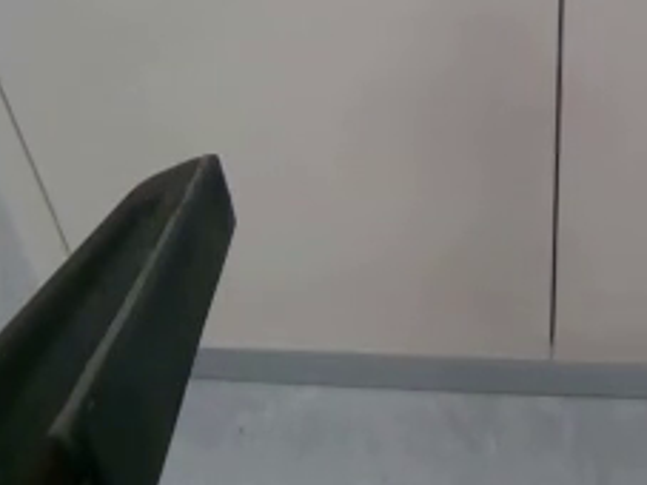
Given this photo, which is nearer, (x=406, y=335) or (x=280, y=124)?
(x=280, y=124)

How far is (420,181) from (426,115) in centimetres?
6.5

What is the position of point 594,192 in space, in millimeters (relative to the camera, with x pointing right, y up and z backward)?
(215, 40, -712)

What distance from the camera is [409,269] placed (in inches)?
31.86

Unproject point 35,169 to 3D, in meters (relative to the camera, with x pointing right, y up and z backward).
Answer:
(-0.225, 0.059, -0.802)

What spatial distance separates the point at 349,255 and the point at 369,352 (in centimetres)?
12.6

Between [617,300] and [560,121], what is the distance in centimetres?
20.5

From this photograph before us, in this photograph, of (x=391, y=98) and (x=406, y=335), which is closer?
(x=391, y=98)

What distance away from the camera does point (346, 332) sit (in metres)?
0.88

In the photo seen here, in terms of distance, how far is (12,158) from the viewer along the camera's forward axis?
0.80 m

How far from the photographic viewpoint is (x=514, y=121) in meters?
0.68

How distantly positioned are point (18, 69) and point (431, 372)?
48.4cm

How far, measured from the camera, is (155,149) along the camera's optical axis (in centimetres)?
76.3

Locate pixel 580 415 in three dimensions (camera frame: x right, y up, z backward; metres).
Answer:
(0.264, -0.179, -0.928)

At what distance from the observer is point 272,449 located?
974 millimetres

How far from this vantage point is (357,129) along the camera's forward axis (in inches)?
28.09

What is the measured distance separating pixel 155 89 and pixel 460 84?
0.748ft

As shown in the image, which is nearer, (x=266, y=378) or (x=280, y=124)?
(x=280, y=124)

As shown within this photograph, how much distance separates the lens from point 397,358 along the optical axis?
0.95 metres

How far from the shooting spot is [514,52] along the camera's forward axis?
640 mm

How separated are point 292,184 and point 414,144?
0.362ft
